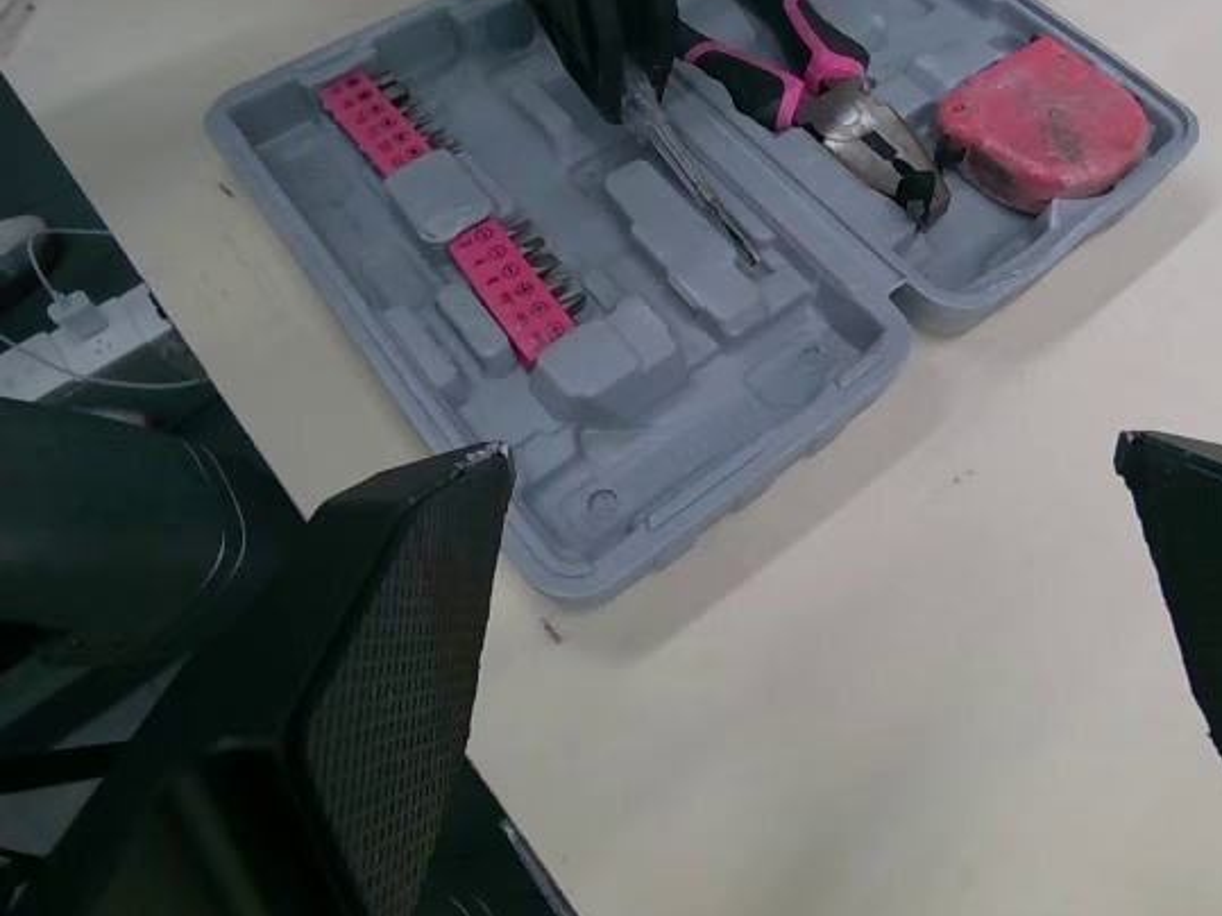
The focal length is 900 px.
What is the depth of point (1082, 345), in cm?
26.8
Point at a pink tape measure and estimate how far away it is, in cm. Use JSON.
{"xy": [1048, 112], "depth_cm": 28.3}
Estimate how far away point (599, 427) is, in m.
0.237
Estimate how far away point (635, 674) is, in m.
0.216
